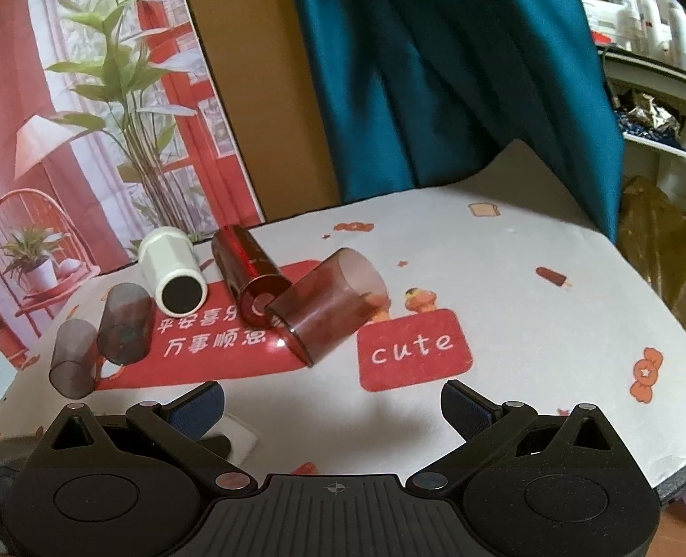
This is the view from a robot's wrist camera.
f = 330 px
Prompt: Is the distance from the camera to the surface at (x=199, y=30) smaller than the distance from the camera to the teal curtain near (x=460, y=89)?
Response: No

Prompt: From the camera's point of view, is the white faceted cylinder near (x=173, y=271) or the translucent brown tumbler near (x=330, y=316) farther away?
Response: The white faceted cylinder

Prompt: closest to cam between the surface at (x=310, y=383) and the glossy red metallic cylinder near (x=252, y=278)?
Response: The surface at (x=310, y=383)

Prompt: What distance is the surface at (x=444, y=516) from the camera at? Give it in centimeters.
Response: Approximately 4.4 cm

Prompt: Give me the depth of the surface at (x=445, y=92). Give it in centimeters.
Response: Approximately 41.0 cm

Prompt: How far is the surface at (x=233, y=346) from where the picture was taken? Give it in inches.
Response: Approximately 13.2 in

